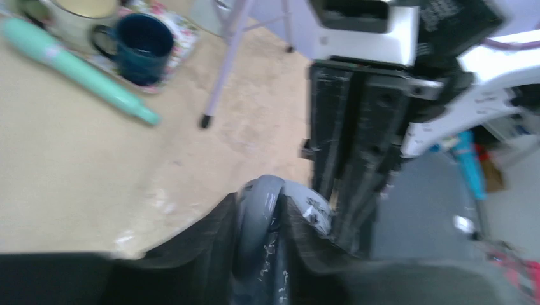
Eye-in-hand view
If the gripper and the dark blue mug at <141, 35> were listed in the camera's left-to-right order, would the dark blue mug at <141, 35> come last?
Answer: no
If the gripper sweeps from the far left of the camera view to the far right, does it pass the dark blue mug at <141, 35> before or after passing its current position?
Answer: before
